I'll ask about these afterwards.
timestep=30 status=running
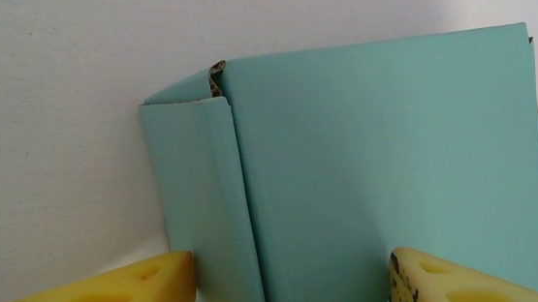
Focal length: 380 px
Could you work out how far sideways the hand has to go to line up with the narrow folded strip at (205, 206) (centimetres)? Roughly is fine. My estimate is 2 cm to the left.
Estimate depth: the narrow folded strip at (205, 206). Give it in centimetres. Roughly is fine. About 8 cm from the camera.
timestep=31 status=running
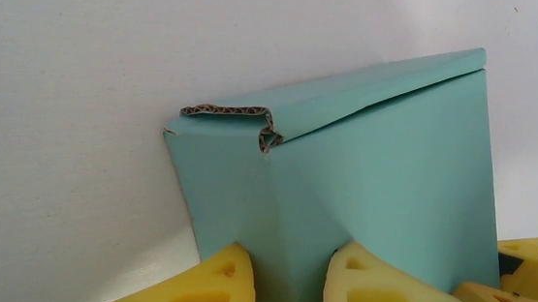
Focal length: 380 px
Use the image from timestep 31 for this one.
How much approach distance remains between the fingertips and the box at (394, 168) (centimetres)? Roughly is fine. Estimated 2 cm.
